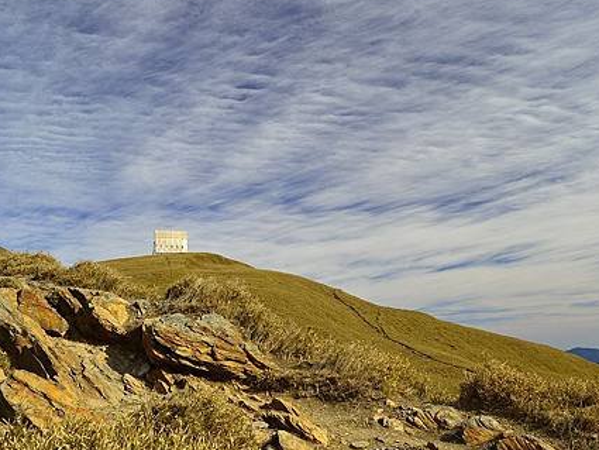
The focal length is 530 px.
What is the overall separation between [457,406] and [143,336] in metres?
9.41

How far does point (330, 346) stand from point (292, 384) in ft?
7.70

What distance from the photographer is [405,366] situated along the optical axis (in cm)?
1774

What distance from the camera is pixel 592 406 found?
44.6 feet

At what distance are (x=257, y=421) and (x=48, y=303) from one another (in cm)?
774

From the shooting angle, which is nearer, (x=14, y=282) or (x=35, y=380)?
(x=35, y=380)

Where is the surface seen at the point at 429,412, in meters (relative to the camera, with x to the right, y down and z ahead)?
(3.46, 5.00, 14.02)

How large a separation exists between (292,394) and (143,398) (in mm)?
4160

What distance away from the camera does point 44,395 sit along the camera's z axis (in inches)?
380

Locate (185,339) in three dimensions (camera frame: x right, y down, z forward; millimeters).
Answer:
(-3186, 3211, 14973)

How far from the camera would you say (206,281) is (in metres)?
20.4

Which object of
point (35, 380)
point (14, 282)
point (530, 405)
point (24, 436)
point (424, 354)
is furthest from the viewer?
point (424, 354)

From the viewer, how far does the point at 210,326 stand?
53.3 ft

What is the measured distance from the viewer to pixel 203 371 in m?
14.6

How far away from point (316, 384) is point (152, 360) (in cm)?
454

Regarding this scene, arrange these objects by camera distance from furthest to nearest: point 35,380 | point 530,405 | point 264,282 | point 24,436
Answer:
point 264,282 > point 530,405 > point 35,380 > point 24,436

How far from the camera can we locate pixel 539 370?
1728 inches

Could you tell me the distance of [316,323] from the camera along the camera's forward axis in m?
38.7

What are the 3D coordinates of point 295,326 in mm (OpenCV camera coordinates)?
(-136, 3560, 18510)

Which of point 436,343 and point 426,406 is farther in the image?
point 436,343

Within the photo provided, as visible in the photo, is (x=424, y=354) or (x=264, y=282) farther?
(x=264, y=282)

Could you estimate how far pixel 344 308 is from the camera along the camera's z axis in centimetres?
5006

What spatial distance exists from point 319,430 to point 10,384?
6.33m
